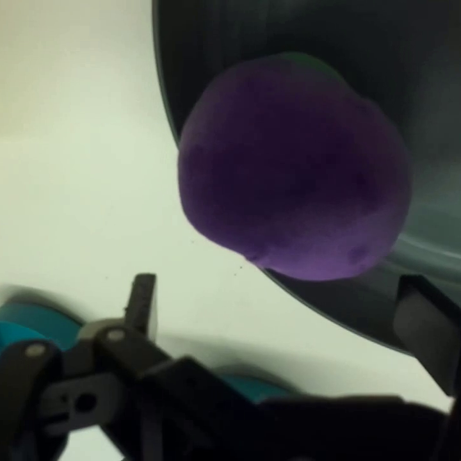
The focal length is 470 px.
Input: How broad is the toy in centimetres? No need to be exact. Tell me briefly.
Output: The physical width of the toy comes out to 8cm.
Input: Using depth, how far is the toy at (294, 166) from the teal dish at (29, 326) in centimetres? No need to be exact. Use a full sentence.
Output: Taking depth into account, the toy and the teal dish are 26cm apart.
Input: the toy or the teal dish nearer to camera
Use a full sentence.
Output: Of the toy and the teal dish, the shallower in depth is the toy.
